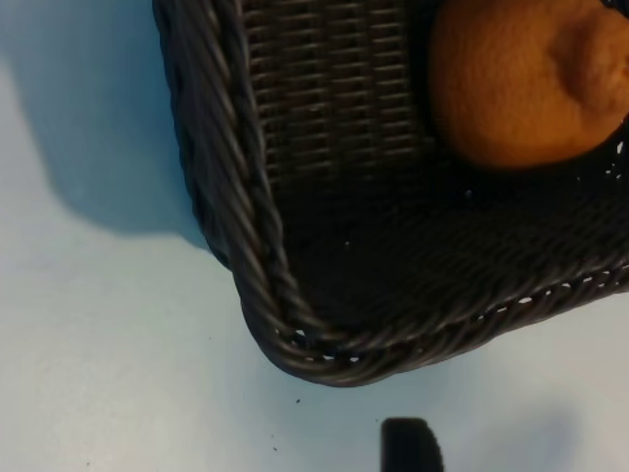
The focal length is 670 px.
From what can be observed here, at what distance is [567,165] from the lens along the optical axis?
0.322 m

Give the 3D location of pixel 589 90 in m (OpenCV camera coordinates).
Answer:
(0.101, -0.053, 0.252)

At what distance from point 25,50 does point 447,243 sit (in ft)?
0.550

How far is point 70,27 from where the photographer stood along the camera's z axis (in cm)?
22.9

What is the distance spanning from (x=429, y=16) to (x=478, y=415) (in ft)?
0.611

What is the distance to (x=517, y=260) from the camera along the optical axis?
24.3cm

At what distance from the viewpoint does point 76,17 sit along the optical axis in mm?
230

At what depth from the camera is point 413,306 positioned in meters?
0.218

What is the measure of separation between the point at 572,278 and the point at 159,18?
0.170m

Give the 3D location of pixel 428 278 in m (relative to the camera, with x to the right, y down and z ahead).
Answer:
(0.040, 0.015, 0.237)

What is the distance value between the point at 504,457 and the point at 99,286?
21.6 cm

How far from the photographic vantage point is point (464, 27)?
0.861 feet

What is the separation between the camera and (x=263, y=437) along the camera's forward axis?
28.6 centimetres

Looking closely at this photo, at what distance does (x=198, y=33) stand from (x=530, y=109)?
0.138 metres

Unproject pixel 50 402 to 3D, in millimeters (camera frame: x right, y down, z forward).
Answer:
(-95, 60, 240)

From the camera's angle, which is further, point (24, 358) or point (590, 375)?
point (590, 375)

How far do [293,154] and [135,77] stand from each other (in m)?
0.066

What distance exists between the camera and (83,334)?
243 mm

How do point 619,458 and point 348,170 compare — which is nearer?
point 348,170

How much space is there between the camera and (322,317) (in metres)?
0.199

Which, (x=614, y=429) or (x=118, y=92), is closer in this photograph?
(x=118, y=92)
